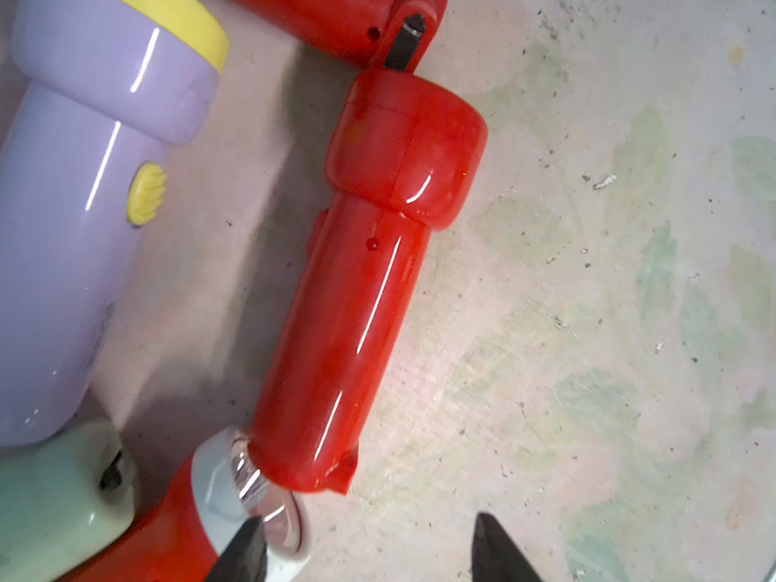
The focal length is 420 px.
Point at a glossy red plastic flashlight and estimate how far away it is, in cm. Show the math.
Position in the image: (409, 139)
Edges: (279, 485), (431, 83)
Span in pixels = sqrt((431 - 279)**2 + (485 - 83)**2) = 430 px
Real span ~ 11.8 cm
Distance from the camera = focal length * real span / span in pixels = 420 * 11.8 / 430 = 11.5 cm
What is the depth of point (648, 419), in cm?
20.2
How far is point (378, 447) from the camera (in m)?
0.171
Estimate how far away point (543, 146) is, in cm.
16.8
